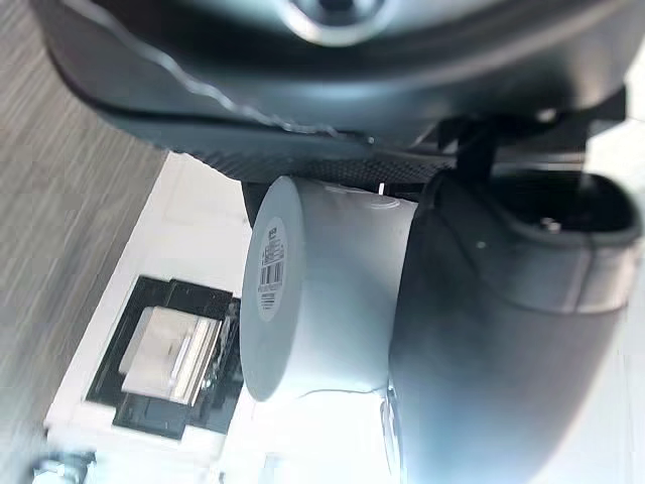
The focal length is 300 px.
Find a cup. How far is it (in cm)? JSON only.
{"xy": [323, 293], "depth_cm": 7.2}
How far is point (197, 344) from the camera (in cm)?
110.1
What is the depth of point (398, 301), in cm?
6.7
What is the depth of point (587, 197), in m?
0.046
